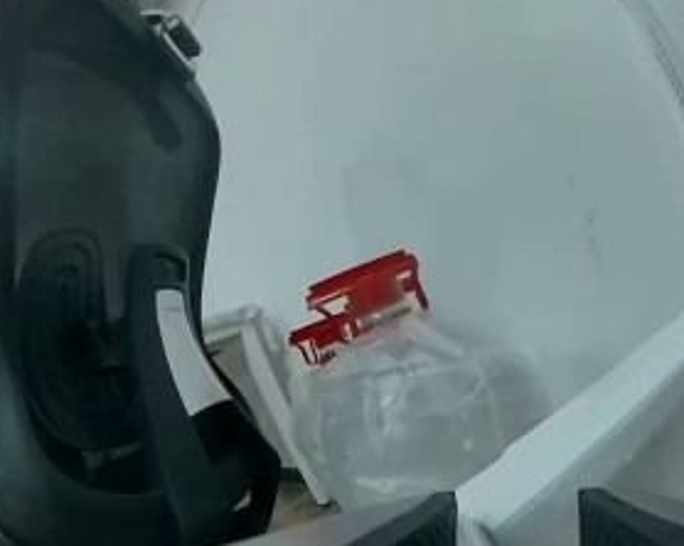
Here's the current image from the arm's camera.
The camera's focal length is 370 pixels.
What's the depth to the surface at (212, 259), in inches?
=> 71 in.
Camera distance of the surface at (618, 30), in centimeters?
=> 41 cm.
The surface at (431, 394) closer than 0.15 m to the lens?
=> No.
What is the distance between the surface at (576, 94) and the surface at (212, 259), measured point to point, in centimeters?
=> 162 cm.
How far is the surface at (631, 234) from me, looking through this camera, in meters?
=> 0.44 m.
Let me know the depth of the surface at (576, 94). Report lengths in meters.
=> 0.48 m.
